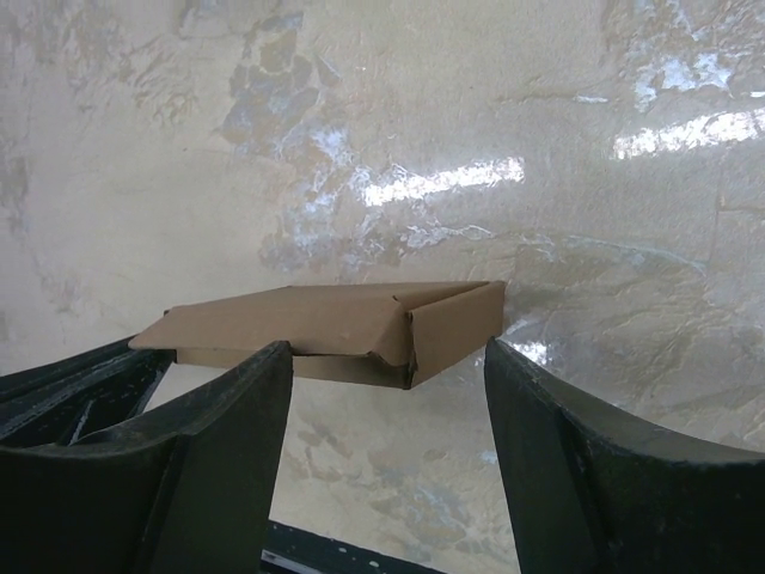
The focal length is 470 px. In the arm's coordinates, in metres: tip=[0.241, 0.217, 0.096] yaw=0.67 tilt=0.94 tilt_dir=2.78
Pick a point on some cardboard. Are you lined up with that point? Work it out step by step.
Cardboard: at (395, 334)
Spot straight below the gripper: (387, 350)
Error right in the picture ≈ 0.004 m
Error up in the picture ≈ 0.006 m
Picture right, in the arm's axes = (cos(yaw), sin(yaw)) = (cos(0.67), sin(0.67)) = (0.784, 0.621)
Picture up, in the arm's axes = (-sin(yaw), cos(yaw)) = (-0.621, 0.784)
Move = error right × picture right + error up × picture up = 0.004 × (0.784, 0.621) + 0.006 × (-0.621, 0.784) = (-0.001, 0.007) m
Goal = tip + move = (0.241, 0.217) + (-0.001, 0.007) = (0.240, 0.224) m
Distance to move = √((-0.001)² + 0.007²) = 0.007 m
Lined up (within 0.02 m)? 0.007 < 0.02, so yes
